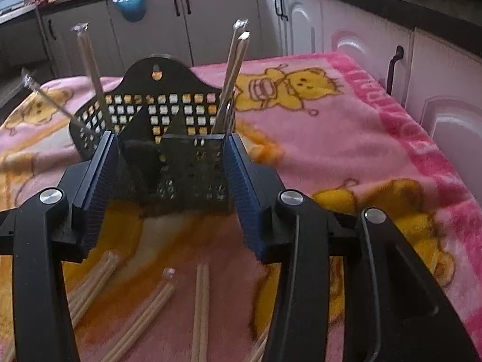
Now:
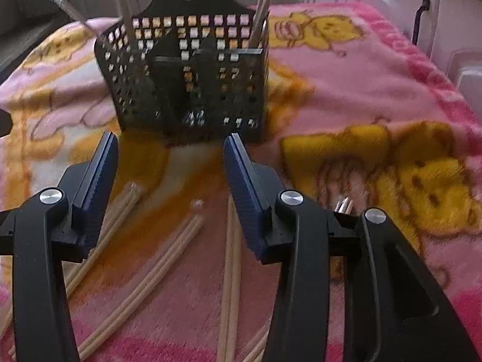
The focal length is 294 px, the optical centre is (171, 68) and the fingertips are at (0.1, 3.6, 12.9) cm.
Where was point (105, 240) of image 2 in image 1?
[86, 304]
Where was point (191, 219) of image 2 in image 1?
[164, 285]
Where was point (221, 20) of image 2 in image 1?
[189, 99]
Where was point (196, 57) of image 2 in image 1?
[164, 140]
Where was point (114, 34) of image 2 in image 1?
[88, 111]
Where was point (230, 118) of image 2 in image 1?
[199, 193]
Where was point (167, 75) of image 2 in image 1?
[138, 156]
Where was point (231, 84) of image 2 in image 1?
[199, 164]
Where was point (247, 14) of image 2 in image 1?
[213, 93]
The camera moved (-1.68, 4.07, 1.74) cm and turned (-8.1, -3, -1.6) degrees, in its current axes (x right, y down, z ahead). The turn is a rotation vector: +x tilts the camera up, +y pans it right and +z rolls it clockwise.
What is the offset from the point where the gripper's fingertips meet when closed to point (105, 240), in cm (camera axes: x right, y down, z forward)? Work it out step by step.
In image 1: (86, 304)
Lens distortion: too large to triangulate
Depth by eye ≈ 21.4 cm
Right of the camera ≈ -5.5 cm
Down from the camera ≈ 14.6 cm
From the fingertips = (right, down, depth) − fingertips = (-5.5, 14.6, 21.4) − (0.1, 3.6, 12.9) = (-5.6, 11.0, 8.5) cm
If I closed now, would that point be between the fingertips? no
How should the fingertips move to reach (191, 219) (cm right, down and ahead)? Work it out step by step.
In image 1: (164, 285)
Lens distortion: too large to triangulate
Depth by eye ≈ 22.4 cm
Right of the camera ≈ 1.7 cm
Down from the camera ≈ 12.7 cm
From the fingertips = (right, down, depth) − fingertips = (1.7, 12.7, 22.4) − (0.1, 3.6, 12.9) = (1.6, 9.1, 9.5) cm
If I closed now, would that point be between the fingertips? no
